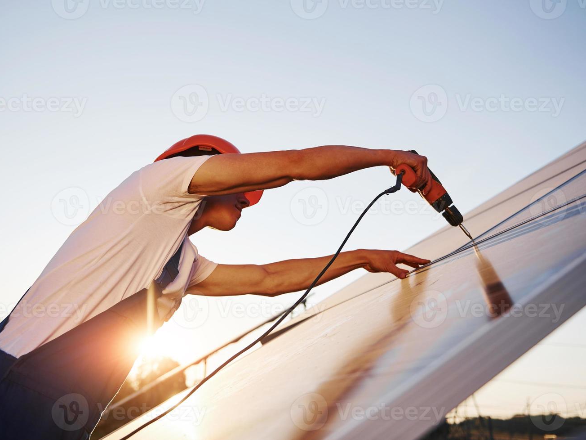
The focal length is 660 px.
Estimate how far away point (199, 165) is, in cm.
149.3
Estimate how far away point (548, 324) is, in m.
0.94
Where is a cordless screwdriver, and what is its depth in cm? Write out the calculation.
Position in the image: (433, 195)
Edges: (399, 165), (473, 239)
Span in the image = sqrt((473 - 399)**2 + (239 - 165)**2) = 105 px
Physical span ~ 30.6 cm
Distance = focal length * physical span / span in the image = 660 * 30.6 / 105 = 192.3 cm
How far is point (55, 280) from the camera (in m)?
1.44
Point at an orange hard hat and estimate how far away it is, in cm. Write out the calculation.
Position in the image: (207, 148)
Edges: (180, 140), (261, 190)
Span in the image = sqrt((261 - 180)**2 + (190 - 140)**2) = 95 px
Physical span ~ 27.2 cm
Distance = focal length * physical span / span in the image = 660 * 27.2 / 95 = 189.0 cm
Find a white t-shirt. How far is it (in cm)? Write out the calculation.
Position in the image: (114, 256)
Edges: (4, 350), (208, 158)
Span in the image = sqrt((208 - 4)**2 + (350 - 158)**2) = 280 px
Physical span ~ 62.6 cm
Distance = focal length * physical span / span in the image = 660 * 62.6 / 280 = 147.6 cm
